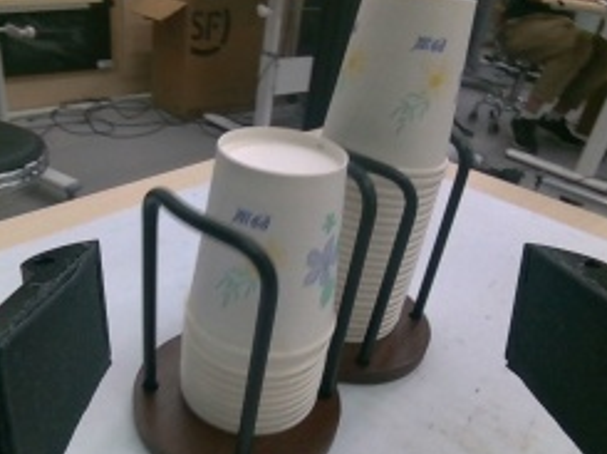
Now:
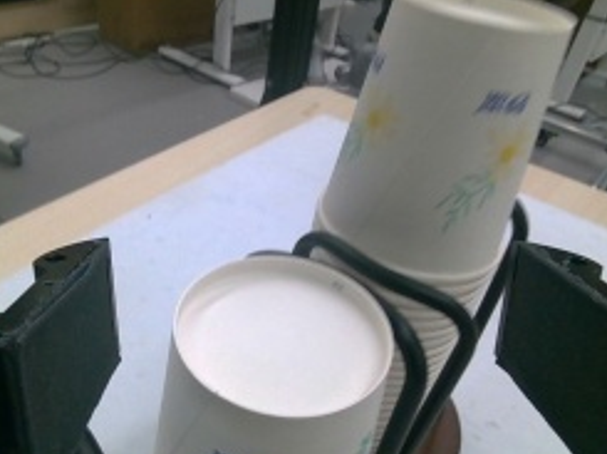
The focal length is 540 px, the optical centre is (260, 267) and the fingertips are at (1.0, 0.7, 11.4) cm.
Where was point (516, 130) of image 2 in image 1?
[440, 64]
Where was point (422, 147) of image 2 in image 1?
[380, 75]
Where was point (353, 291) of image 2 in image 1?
[329, 146]
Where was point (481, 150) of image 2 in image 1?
[417, 76]
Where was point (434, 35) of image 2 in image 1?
[385, 4]
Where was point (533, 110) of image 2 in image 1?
[450, 52]
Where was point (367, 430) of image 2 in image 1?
[330, 212]
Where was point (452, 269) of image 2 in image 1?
[406, 164]
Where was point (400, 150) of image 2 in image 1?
[367, 78]
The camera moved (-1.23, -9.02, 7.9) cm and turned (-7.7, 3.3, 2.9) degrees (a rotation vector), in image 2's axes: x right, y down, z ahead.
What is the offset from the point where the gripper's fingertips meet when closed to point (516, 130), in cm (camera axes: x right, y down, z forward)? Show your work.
Match in image 1: (440, 64)
Lens distortion: small
Corrected for the turn = (440, 64) rotated by (7.7, -3.3, -2.9) degrees = (403, -28)
Disparity in y = -28 − 130 = -158 px
Pixels from centre = -28 − 267 = -295 px
Depth = (focal length × move down − pixels from centre × move ahead) / disparity = (540 × (-9.02) − (-295) × 7.9) / (-158) = (-4870.8 − (-2330.5)) / (-158) = -2540.3 / (-158) = 16.1 cm
Right of the camera = (x − centre x) × depth / focal length = (516 − 260) × 16.1 / 540 = 7.6 cm
Down from the camera = (y − centre y) × depth / focal length = (130 − 267) × 16.1 / 540 = -4.1 cm
Offset = (right, down, depth) − fingertips = (7.6, -4.1, 16.1) − (1.0, 0.7, 11.4) = (6.6, -4.8, 4.7) cm
Would the fingertips close on that exact spot? no
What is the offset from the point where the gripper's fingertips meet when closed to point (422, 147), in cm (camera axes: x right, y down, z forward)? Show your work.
Match in image 1: (380, 75)
Lens distortion: small
Corrected for the turn = (380, 75) rotated by (7.7, -3.3, -2.9) degrees = (342, -14)
Disparity in y = -14 − 147 = -161 px
Pixels from centre = -14 − 267 = -281 px
Depth = (focal length × move down − pixels from centre × move ahead) / disparity = (540 × (-9.02) − (-281) × 7.9) / (-161) = (-4870.8 − (-2219.9)) / (-161) = -2650.9 / (-161) = 16.5 cm
Right of the camera = (x − centre x) × depth / focal length = (422 − 260) × 16.5 / 540 = 5.0 cm
Down from the camera = (y − centre y) × depth / focal length = (147 − 267) × 16.5 / 540 = -3.7 cm
Offset = (right, down, depth) − fingertips = (5.0, -3.7, 16.5) − (1.0, 0.7, 11.4) = (4.0, -4.4, 5.1) cm
Would the fingertips close on that exact spot? no
